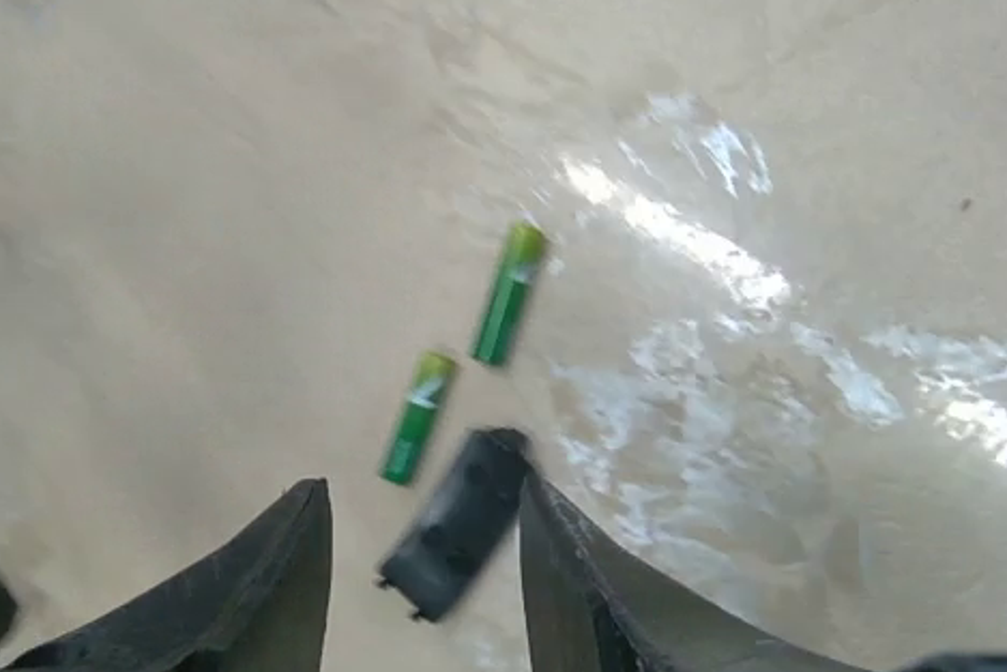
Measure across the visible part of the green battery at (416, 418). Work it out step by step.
Real size: about 4.3 cm
Endpoints: (391, 481), (442, 354)
Size in the image = sqrt((442 - 391)^2 + (481 - 354)^2) = 137 px
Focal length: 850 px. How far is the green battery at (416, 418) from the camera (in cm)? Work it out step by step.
Depth = focal length * real size / size in the image = 850 * 4.3 / 137 = 26.7 cm
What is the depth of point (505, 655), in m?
0.25
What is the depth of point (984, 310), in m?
0.20
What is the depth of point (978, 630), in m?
0.19
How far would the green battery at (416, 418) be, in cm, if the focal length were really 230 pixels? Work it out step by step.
Depth = focal length * real size / size in the image = 230 * 4.3 / 137 = 7.2 cm
